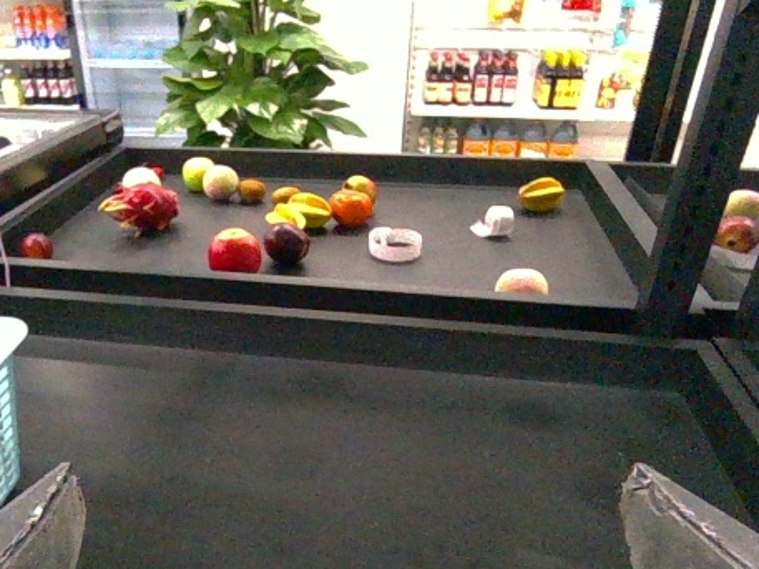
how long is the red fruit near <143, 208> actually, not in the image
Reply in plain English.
Estimated 0.14 meters.
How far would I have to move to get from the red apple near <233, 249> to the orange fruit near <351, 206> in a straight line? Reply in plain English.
About 0.31 meters.
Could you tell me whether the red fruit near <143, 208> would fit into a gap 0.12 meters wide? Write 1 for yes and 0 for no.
1
